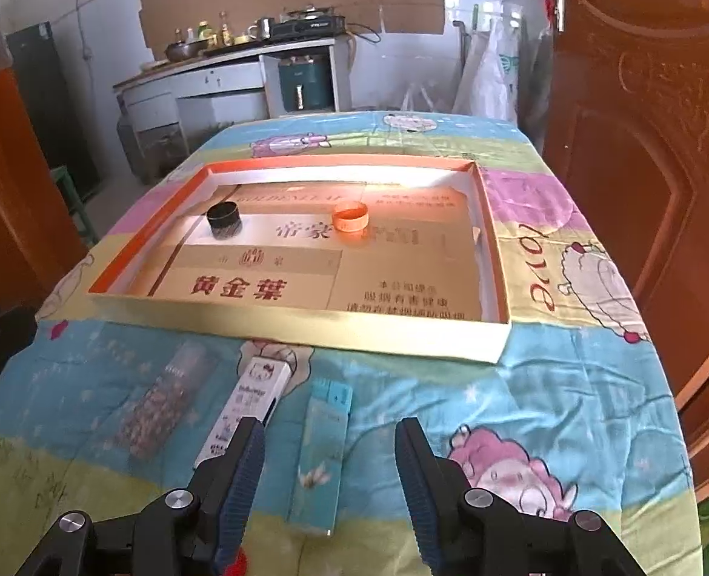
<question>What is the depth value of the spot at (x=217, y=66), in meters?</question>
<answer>Approx. 1.457m</answer>
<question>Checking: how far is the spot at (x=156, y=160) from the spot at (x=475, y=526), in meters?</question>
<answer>Approx. 2.317m</answer>
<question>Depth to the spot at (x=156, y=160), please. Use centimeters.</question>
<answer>Approx. 188.9cm</answer>
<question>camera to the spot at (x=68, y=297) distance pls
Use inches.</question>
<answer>Approx. 11.3in</answer>
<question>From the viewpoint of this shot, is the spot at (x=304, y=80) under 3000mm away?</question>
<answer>Yes</answer>
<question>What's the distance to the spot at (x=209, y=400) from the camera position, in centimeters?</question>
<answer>Approx. 20.1cm</answer>
